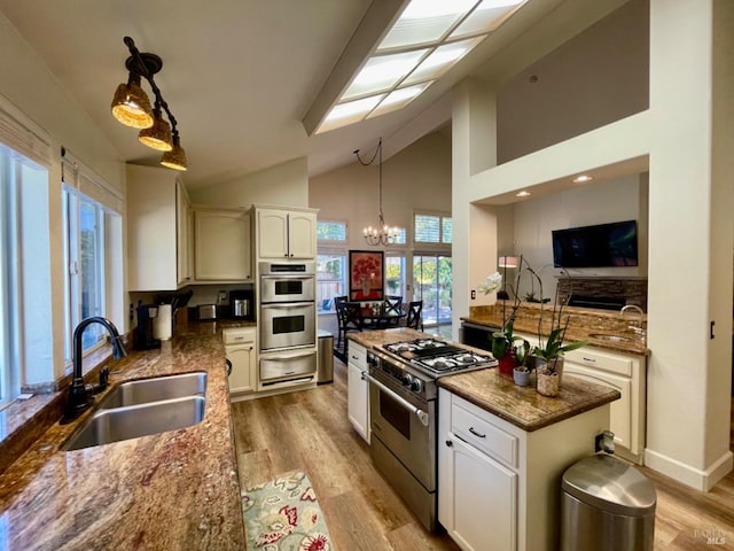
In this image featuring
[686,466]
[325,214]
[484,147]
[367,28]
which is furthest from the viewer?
[325,214]

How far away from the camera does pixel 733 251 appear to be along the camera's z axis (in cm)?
221

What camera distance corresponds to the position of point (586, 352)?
2.48 m

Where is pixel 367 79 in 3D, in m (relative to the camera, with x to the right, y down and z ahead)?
(0.00, -1.38, 2.18)

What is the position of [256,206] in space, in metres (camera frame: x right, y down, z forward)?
(-1.25, -0.78, 3.50)

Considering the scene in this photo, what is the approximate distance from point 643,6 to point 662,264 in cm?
363

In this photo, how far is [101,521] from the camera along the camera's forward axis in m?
0.79

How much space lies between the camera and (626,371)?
89.0 inches

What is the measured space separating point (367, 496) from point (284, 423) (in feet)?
4.15

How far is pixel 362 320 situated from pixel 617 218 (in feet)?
16.0

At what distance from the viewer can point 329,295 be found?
6746mm

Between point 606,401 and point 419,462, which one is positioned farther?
point 419,462

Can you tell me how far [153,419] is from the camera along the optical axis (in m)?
1.60

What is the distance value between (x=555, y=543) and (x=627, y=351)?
1.53 m

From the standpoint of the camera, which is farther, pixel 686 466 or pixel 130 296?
pixel 130 296

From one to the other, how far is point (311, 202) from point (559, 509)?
6.11m

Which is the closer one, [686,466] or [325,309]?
[686,466]

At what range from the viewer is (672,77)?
2.14m

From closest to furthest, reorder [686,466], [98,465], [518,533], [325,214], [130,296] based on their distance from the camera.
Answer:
[98,465] < [518,533] < [686,466] < [130,296] < [325,214]

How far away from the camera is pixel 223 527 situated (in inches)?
30.1

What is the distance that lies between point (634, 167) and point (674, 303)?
1117 mm

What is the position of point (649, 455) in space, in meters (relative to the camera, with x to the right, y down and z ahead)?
(2.05, 1.30, 2.24)

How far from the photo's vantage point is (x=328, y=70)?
1.93 metres
